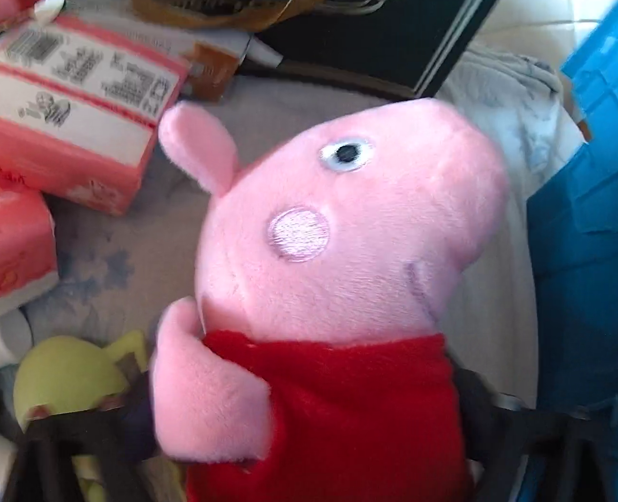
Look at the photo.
Query: Distance, the pig plush toy at (344, 237) to the spot at (513, 55)?
Result: 40.9 cm
Query: Which sits in front relative to the camera, the pig plush toy at (344, 237) or the spot at (125, 256)?
Result: The pig plush toy
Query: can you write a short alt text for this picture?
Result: a pink pig plush in a red outfit lies among boxes and other clutter, with dark gripper fingers at the bottom edge.
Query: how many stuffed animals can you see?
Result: just one
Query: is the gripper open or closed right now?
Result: it's open, with its two dark fingers spread well apart.
Query: How much distance separates the camera from the spot at (84, 407)?
Result: 7.3 cm
